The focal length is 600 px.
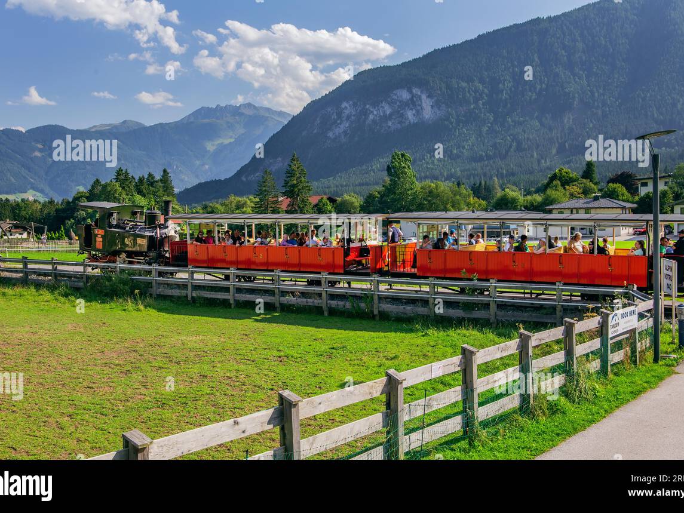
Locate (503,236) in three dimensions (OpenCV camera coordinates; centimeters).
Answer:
(580, -71, 2150)

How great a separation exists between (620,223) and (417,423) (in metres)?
13.1

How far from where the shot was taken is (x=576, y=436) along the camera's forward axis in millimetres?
8052

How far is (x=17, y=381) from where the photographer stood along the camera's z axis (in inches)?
508

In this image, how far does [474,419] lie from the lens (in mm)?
8000

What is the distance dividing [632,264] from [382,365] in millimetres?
9843

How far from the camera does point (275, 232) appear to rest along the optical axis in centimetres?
2687

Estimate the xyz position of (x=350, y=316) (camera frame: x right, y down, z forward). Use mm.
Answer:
(282, 2012, 20279)

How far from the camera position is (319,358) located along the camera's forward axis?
1449 centimetres

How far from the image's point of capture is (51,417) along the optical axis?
10514mm

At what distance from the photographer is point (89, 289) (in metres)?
26.6

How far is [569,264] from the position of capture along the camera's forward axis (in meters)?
19.7

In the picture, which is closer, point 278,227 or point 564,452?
point 564,452

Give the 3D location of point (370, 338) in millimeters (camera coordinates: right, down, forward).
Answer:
(778, 2284, 16679)

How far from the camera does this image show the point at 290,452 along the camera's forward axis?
5882 millimetres

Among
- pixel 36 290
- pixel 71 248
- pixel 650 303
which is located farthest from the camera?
pixel 71 248

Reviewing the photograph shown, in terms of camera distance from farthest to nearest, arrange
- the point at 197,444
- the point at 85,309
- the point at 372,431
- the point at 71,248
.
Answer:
the point at 71,248
the point at 85,309
the point at 372,431
the point at 197,444

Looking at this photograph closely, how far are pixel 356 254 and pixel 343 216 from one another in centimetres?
165

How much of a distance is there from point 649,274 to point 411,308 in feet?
24.4

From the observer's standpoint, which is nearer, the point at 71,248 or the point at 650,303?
the point at 650,303

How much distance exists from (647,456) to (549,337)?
2.51 metres

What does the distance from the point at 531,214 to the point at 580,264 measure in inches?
101

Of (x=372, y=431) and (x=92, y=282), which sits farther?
(x=92, y=282)
